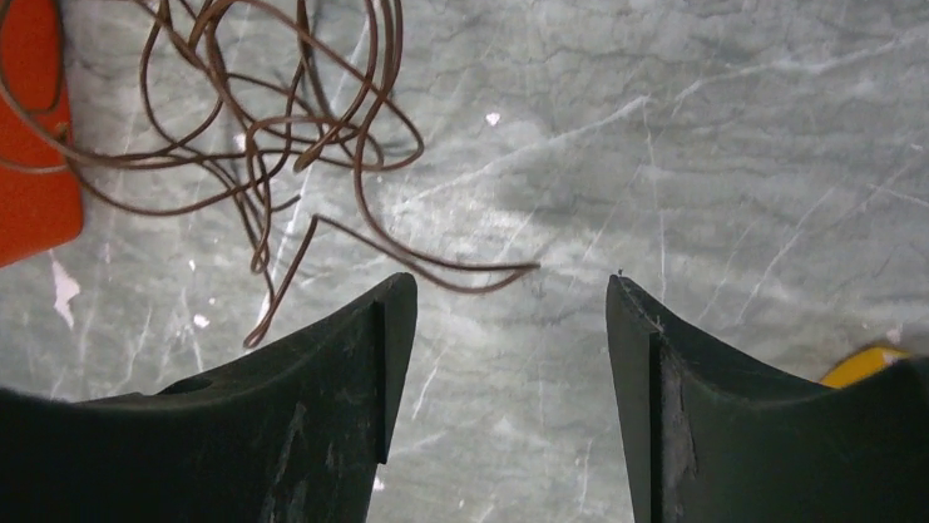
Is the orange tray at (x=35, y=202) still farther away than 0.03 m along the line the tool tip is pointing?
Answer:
Yep
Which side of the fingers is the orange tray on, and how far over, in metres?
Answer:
Left 0.194 m
